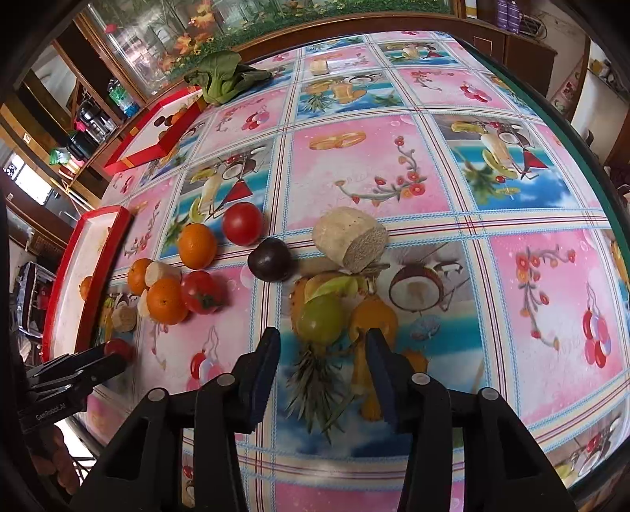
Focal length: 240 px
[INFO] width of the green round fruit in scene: 2.4 cm.
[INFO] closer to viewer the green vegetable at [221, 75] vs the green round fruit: The green round fruit.
